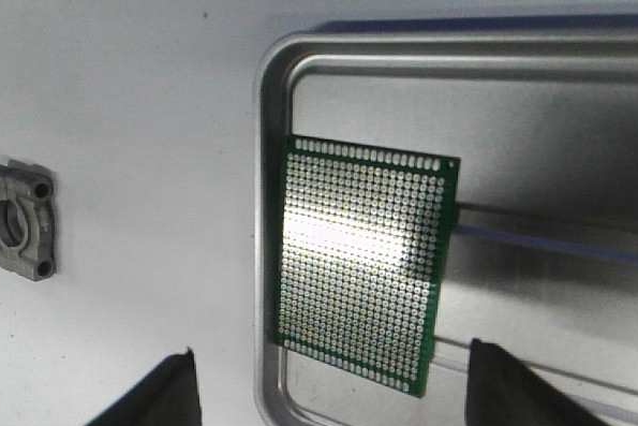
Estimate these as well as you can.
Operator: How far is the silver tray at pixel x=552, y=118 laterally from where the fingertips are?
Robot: 0.056 m right.
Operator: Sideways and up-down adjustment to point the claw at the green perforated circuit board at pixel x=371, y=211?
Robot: 0.013 m right, then 0.021 m up.
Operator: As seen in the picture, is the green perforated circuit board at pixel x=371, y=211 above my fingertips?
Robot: Yes.
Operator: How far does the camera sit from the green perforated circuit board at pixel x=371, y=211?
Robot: Approximately 0.169 m.
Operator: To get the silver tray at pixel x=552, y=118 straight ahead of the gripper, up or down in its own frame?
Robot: Up.
